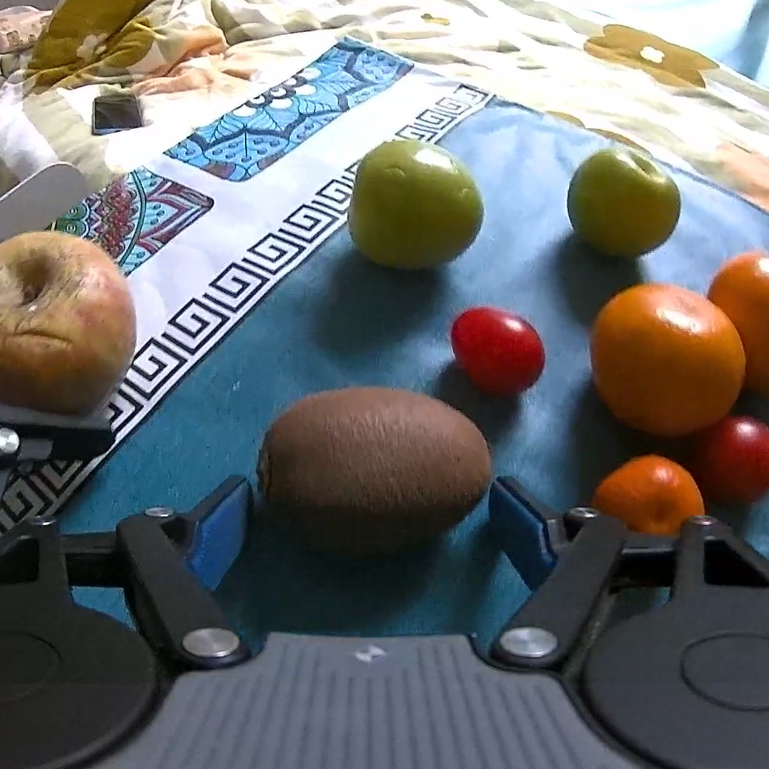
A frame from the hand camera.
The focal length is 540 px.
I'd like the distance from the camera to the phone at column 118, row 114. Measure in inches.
The distance between the lens and the phone at column 118, row 114 is 27.8 inches.
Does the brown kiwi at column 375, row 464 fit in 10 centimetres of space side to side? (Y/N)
Y
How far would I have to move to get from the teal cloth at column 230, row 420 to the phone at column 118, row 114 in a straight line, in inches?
A string stretched from the teal cloth at column 230, row 420 to the phone at column 118, row 114 would measure 29.0 inches.
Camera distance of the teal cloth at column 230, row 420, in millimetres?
In camera coordinates, the teal cloth at column 230, row 420 has a depth of 183 millimetres.
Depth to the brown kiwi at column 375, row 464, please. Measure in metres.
In this image, the depth of the brown kiwi at column 375, row 464 is roughly 0.136 metres.
